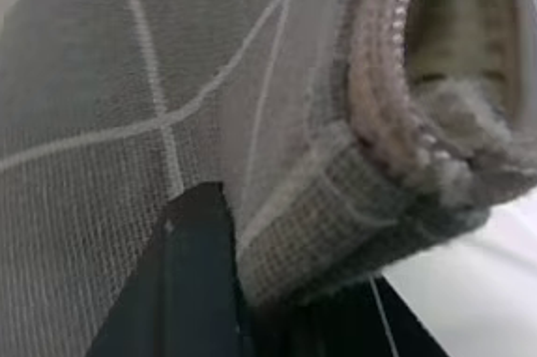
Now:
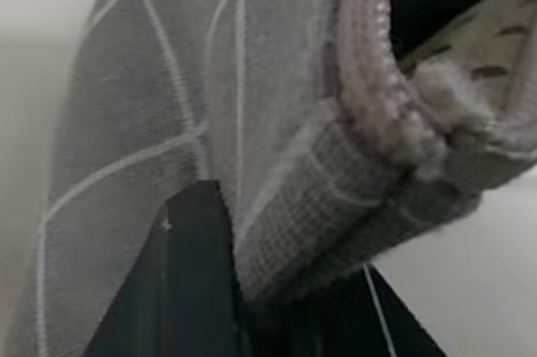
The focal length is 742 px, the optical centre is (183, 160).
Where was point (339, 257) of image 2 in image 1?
on the gripper
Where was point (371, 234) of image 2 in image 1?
on the gripper
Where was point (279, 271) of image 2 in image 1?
on the gripper
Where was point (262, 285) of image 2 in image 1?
on the gripper
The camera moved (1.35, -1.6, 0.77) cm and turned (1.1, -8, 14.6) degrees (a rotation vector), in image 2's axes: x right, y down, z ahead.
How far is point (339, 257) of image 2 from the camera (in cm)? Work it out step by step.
Match in image 1: it moves with the camera, so can't triangulate
Depth by eye ≈ 6.5 cm
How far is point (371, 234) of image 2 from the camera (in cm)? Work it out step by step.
Match in image 1: it moves with the camera, so can't triangulate
Depth by eye ≈ 6.3 cm
